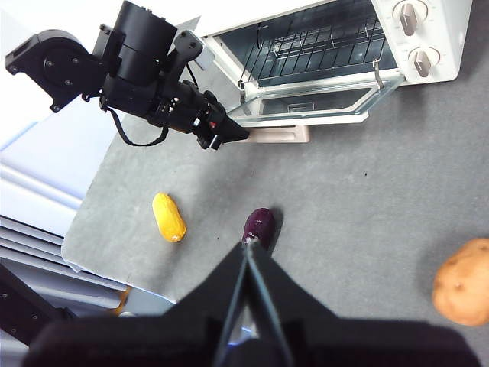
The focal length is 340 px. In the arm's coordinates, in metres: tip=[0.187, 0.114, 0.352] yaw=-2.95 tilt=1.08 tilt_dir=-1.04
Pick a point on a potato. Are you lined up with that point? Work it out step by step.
Potato: at (463, 281)
Spot straight below the gripper: (415, 363)
Gap right in the image ≈ 0.071 m
Gap up in the image ≈ 0.060 m
Image right, in the arm's axes = (cos(yaw), sin(yaw)) = (cos(-2.95), sin(-2.95)) = (-0.982, -0.190)
Image up, in the arm's axes = (-sin(yaw), cos(yaw)) = (0.190, -0.982)
Move = gap right * image right + gap up * image up = 0.071 * (-0.982, -0.190) + 0.060 * (0.190, -0.982) = (-0.058, -0.072) m
Goal = tip + move = (0.187, 0.114) + (-0.058, -0.072) = (0.129, 0.042) m
Distance to move = sqrt((-0.058)^2 + (-0.072)^2) = 0.092 m
Lined up (within 0.02 m)? 0.092 >= 0.02, so no
